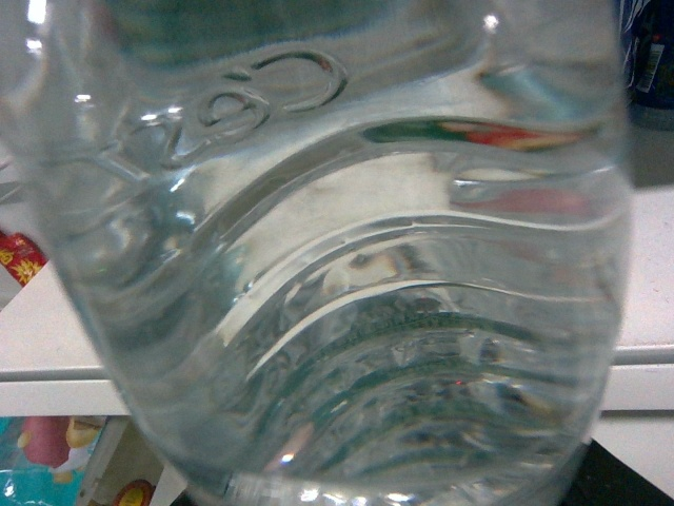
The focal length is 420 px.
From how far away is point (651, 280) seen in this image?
0.791ft

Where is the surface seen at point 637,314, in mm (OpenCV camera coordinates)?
(159, 29, 227)

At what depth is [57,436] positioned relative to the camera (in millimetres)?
505

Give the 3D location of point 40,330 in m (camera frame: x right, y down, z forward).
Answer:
(-0.243, 0.054, 0.332)

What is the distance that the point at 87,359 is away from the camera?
29.2 centimetres

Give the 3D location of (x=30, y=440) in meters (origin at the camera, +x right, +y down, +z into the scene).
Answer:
(-0.386, 0.218, 0.511)

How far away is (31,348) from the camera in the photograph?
31.8 centimetres

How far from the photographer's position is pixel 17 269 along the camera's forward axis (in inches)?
28.15

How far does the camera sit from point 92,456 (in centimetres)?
48.9

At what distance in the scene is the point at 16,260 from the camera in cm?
70.6

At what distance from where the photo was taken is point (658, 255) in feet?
0.830

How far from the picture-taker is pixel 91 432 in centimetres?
50.8
